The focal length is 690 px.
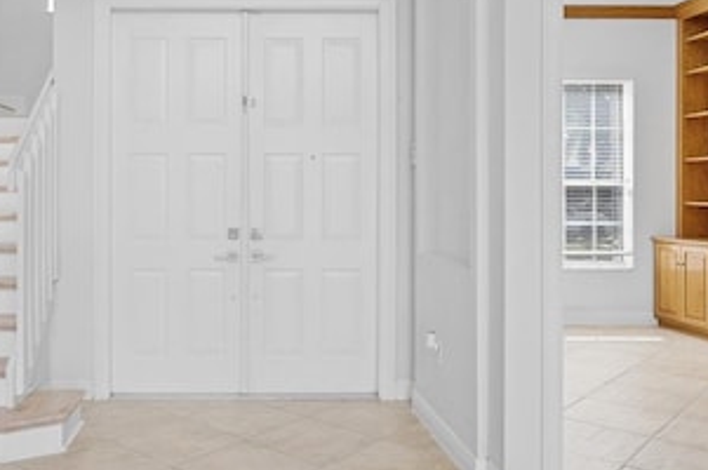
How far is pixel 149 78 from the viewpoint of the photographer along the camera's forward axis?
3923 millimetres

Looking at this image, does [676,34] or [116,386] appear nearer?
[116,386]

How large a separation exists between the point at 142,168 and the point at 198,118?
0.45 m

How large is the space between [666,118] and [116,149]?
5.15 meters

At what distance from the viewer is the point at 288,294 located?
13.5ft

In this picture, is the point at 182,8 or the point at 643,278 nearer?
the point at 182,8

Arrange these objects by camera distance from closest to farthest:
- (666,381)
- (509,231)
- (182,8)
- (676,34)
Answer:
(509,231), (182,8), (666,381), (676,34)

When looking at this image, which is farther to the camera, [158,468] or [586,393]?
[586,393]

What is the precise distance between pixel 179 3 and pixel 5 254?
5.90 feet

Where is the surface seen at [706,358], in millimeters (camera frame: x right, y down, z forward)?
(2520, 887, 5574)

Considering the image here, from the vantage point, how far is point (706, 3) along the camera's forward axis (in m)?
6.33

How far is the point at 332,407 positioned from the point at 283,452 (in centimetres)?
75

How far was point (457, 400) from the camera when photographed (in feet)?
10.9

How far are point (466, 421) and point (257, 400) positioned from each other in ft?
4.56

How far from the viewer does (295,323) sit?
13.6 ft

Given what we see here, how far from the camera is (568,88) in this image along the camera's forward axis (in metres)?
6.75

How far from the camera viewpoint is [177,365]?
404 centimetres

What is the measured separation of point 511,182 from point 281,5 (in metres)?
1.93

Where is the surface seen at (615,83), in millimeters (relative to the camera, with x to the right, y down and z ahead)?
(2321, -1403, 6684)

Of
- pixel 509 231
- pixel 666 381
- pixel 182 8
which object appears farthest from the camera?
pixel 666 381

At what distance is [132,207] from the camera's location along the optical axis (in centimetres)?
394

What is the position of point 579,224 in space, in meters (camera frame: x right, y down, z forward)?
(2.02, -0.12, 6.79)

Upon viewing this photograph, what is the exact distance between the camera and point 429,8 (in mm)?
3842
